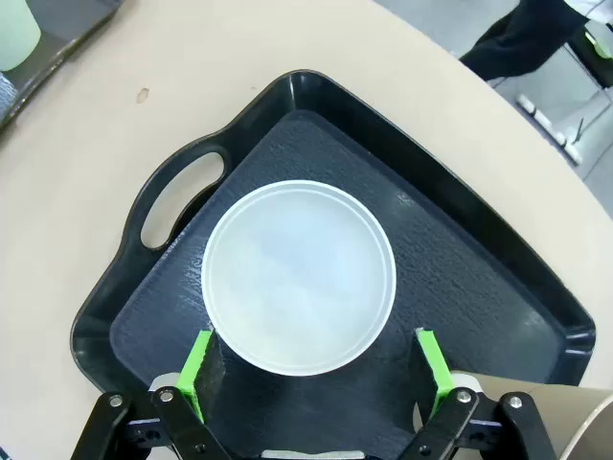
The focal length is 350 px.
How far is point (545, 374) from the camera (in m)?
0.268
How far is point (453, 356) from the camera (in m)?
0.255
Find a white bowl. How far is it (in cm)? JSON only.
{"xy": [300, 276], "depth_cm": 24.2}
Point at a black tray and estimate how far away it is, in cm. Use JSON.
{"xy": [460, 278], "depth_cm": 26.8}
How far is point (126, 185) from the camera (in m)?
0.248
